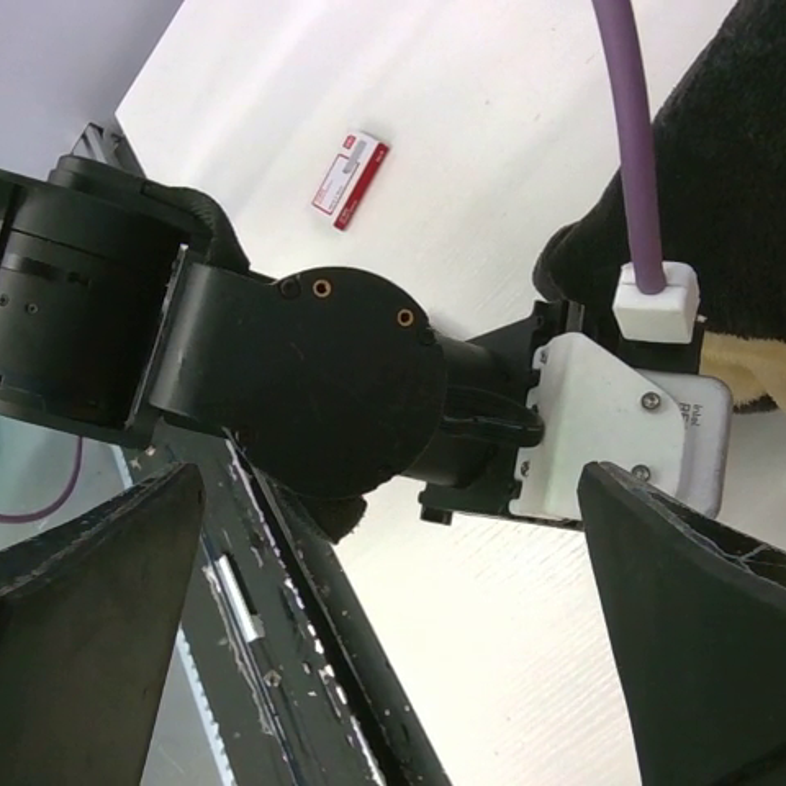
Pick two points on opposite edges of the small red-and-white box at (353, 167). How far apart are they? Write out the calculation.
Physical span: about 6.4 cm
Edge pixels: (327, 215), (371, 136)
Span in pixels = sqrt((371 - 327)^2 + (215 - 136)^2) = 90 px
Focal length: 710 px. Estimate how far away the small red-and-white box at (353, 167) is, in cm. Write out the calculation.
Distance = focal length * physical span / span in pixels = 710 * 6.4 / 90 = 50.5 cm
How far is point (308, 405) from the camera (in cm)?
16.5
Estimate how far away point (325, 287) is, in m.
0.17
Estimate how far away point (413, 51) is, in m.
0.51
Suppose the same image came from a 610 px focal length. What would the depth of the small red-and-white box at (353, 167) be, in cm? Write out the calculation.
Distance = focal length * physical span / span in pixels = 610 * 6.4 / 90 = 43.4 cm
